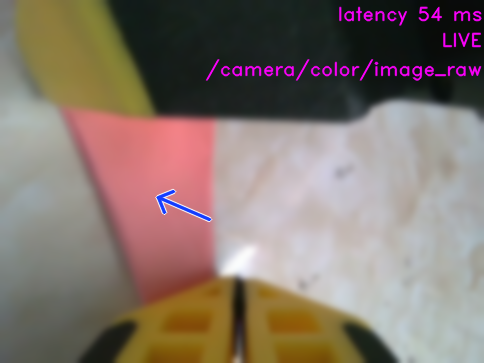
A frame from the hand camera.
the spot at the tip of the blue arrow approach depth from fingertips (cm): 0.7
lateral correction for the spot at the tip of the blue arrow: left
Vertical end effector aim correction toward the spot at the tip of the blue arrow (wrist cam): up
